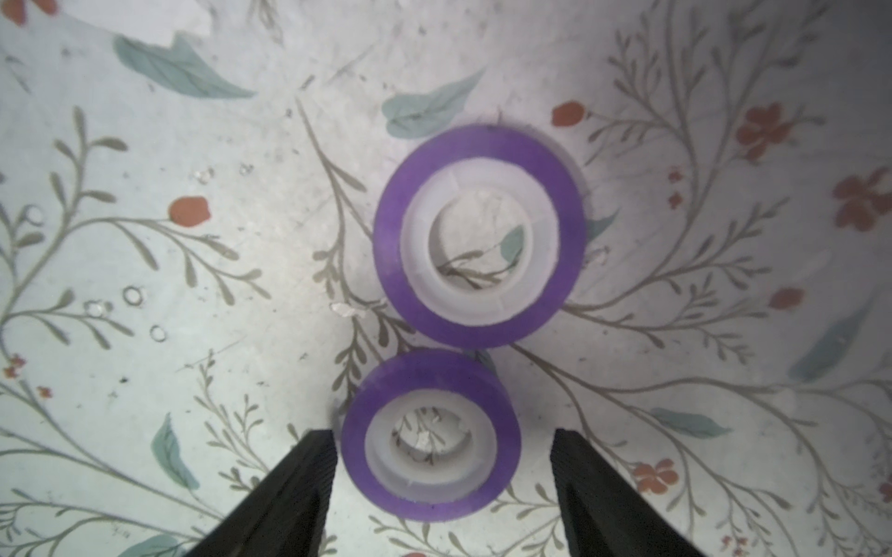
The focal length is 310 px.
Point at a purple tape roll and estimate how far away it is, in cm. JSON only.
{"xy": [416, 490], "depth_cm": 10.2}
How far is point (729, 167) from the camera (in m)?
0.083
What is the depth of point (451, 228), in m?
0.085
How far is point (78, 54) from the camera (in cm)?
7.4
